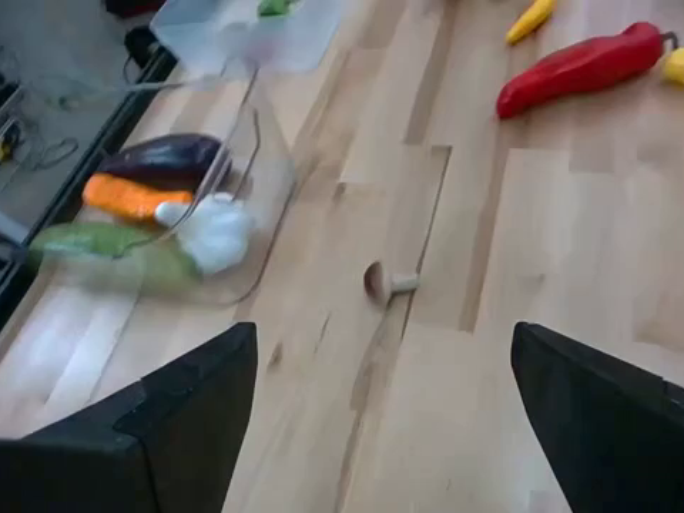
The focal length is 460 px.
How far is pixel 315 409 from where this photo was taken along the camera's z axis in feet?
0.964

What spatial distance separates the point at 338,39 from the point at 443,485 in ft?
1.429

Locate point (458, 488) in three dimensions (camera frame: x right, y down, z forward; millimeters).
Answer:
(63, 126, 248)

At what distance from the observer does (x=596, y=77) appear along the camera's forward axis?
34.4cm

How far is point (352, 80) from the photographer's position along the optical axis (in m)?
0.451

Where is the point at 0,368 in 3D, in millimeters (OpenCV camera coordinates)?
(-292, 96, 391)

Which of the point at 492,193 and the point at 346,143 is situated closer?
the point at 492,193

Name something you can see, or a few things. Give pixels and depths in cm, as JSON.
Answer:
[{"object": "small mushroom", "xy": [386, 280], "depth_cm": 30.1}]

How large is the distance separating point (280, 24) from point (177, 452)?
45.4 cm

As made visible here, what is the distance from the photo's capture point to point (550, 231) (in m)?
0.309

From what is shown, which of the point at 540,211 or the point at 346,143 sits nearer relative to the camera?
the point at 540,211

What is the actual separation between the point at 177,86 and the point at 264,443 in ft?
1.395

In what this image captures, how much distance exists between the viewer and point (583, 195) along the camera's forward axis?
1.035 feet

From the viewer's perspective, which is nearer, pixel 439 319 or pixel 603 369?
pixel 603 369

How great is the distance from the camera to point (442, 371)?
28.3 centimetres

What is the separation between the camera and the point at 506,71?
39.6cm

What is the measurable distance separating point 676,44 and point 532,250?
0.691 ft

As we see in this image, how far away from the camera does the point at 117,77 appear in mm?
2316
